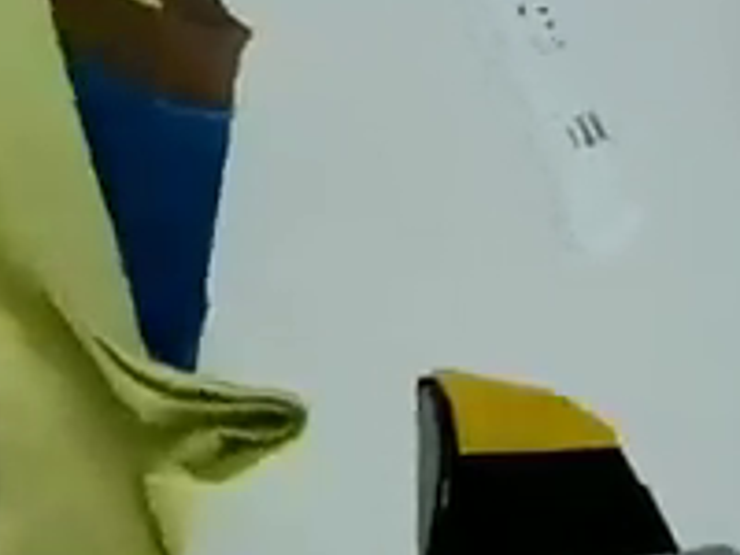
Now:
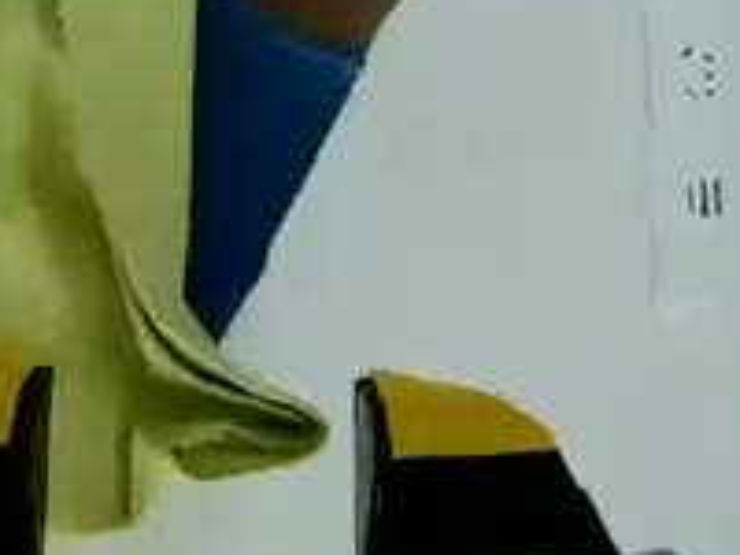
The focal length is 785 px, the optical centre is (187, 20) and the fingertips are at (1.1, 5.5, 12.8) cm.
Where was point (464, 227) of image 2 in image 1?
[373, 222]
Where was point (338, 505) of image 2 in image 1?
[398, 501]
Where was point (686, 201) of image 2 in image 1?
[569, 138]
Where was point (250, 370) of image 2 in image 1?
[224, 379]
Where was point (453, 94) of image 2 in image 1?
[323, 112]
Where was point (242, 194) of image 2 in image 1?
[165, 246]
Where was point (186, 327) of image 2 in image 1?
[156, 365]
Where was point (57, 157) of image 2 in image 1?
[1, 259]
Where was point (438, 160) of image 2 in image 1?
[329, 172]
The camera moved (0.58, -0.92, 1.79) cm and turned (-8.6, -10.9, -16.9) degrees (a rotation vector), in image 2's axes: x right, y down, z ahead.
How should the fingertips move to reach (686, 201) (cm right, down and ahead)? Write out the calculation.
Match in image 1: (569, 138)
Lens distortion: too large to triangulate
Depth: about 21.4 cm
Right of the camera: about 16.3 cm
Down from the camera: about 5.9 cm
Offset = (right, down, depth) - fingertips = (16.3, 5.9, 21.4) - (1.1, 5.5, 12.8) = (15.2, 0.4, 8.6) cm
Would the fingertips close on that exact spot? no
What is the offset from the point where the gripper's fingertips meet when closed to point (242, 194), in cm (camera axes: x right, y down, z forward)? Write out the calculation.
Match in image 1: (165, 246)
Lens distortion: small
Corrected for the turn = (165, 246) rotated by (8.6, 10.9, 16.9) degrees = (265, 131)
Disparity in y = 131 - 194 = -63 px
Pixels from centre = 131 - 20 = 111 px
Depth = (focal length * move down - pixels from centre * move ahead) / disparity = (785 * (-0.92) - 111 * 1.79) / (-63) = (-722.2 - 198.69) / (-63) = -920.89 / (-63) = 14.6 cm
Right of the camera = (x - centre x) * depth / focal length = (242 - 187) * 14.6 / 785 = 1.0 cm
Down from the camera = (y - centre y) * depth / focal length = (194 - 20) * 14.6 / 785 = 3.2 cm
Offset = (right, down, depth) - fingertips = (1.0, 3.2, 14.6) - (1.1, 5.5, 12.8) = (-0.1, -2.3, 1.8) cm
Would the fingertips close on that exact spot? no
